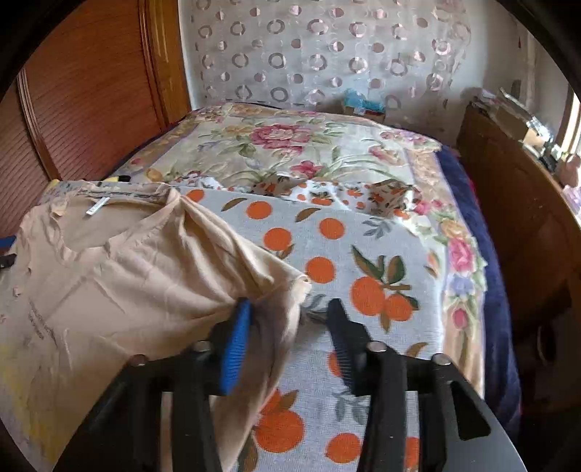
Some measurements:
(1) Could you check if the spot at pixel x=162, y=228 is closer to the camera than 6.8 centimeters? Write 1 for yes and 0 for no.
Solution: 0
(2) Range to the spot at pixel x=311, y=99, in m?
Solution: ~1.450 meters
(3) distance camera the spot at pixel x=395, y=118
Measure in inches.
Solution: ~52.4 inches
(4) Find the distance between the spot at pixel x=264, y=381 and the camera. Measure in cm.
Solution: ~8.8 centimeters
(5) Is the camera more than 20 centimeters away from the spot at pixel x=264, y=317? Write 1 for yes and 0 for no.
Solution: 0
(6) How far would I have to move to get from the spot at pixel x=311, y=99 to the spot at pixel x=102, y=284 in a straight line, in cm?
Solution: ~178.1 centimeters
